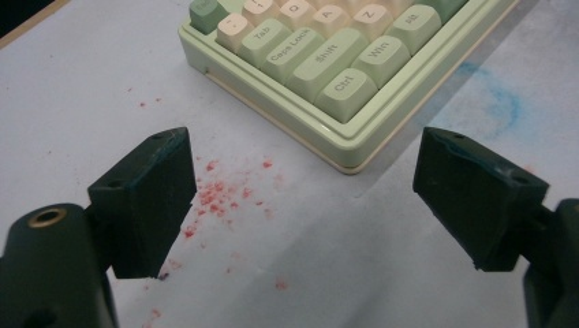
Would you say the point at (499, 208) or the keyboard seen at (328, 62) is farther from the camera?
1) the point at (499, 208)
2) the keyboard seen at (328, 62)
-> 2
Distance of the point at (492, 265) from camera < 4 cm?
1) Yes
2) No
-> 2
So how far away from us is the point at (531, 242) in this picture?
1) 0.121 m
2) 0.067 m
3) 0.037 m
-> 2
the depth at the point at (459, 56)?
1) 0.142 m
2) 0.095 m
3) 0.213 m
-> 1
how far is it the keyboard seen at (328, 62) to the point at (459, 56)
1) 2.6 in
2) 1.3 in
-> 1
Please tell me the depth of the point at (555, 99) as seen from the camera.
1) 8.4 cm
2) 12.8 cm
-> 2
